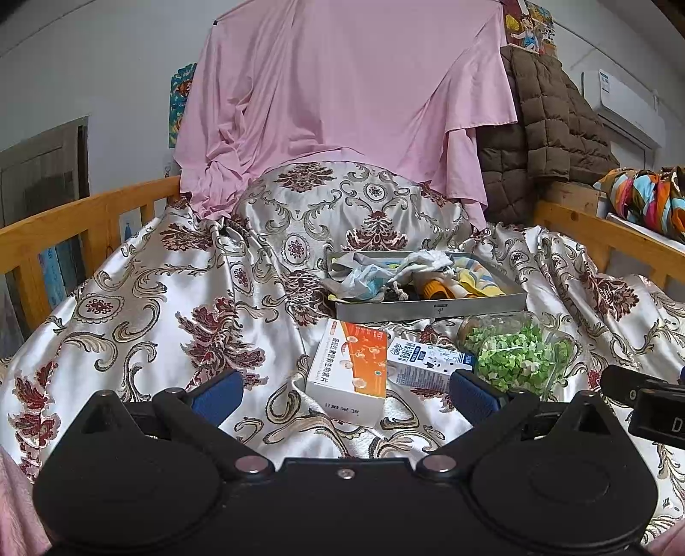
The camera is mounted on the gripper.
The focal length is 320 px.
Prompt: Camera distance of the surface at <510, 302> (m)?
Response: ~0.516 m

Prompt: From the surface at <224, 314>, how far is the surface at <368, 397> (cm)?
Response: ~18.9 cm

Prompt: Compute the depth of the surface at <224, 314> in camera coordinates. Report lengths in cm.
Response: ~35.1 cm

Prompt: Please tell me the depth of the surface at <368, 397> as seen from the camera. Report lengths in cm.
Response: ~28.1 cm

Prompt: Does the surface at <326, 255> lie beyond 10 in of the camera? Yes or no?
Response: Yes

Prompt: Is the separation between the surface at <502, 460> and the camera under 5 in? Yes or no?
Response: Yes

